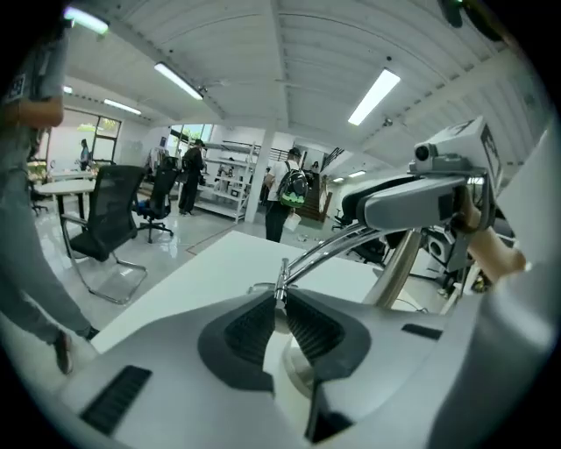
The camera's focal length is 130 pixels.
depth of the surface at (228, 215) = 320cm
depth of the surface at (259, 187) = 340cm
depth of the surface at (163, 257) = 130cm
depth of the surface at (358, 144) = 293cm
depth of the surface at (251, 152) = 277cm
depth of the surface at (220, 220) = 305cm
